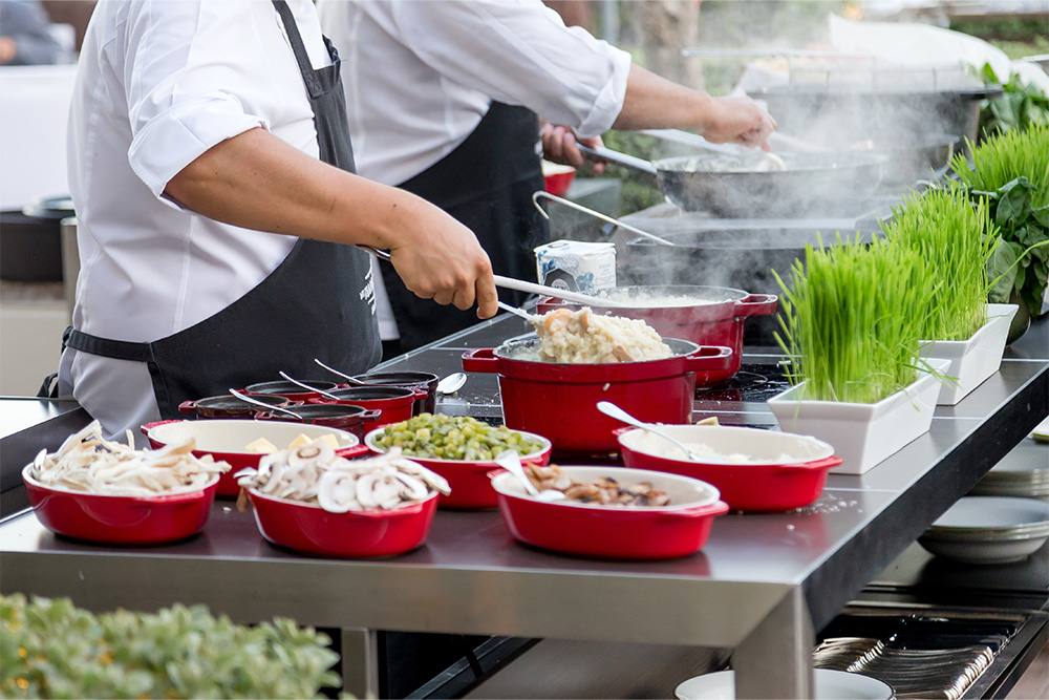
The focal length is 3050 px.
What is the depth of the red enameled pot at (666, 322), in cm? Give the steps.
Edge pixels: (543, 298), (771, 313)
True span ≈ 29.0 cm
Apparent span = √((771 - 543)² + (313 - 298)²) = 228 px
Distance from the camera = focal length × true span / apparent span = 3050 × 29.0 / 228 = 387.9 cm
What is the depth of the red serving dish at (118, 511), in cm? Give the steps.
Edge pixels: (29, 499), (208, 518)
True span ≈ 19.2 cm
Apparent span = √((208 - 29)² + (518 - 499)²) = 180 px
Distance from the camera = focal length × true span / apparent span = 3050 × 19.2 / 180 = 325.3 cm
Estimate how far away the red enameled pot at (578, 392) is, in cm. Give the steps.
Edge pixels: (462, 357), (729, 365)
True span ≈ 30.9 cm
Apparent span = √((729 - 462)² + (365 - 357)²) = 267 px
Distance from the camera = focal length × true span / apparent span = 3050 × 30.9 / 267 = 353.0 cm
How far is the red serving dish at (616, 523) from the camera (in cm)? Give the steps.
Edge pixels: (497, 498), (728, 510)
True span ≈ 24.1 cm
Apparent span = √((728 - 497)² + (510 - 498)²) = 231 px
Distance from the camera = focal length × true span / apparent span = 3050 × 24.1 / 231 = 318.2 cm
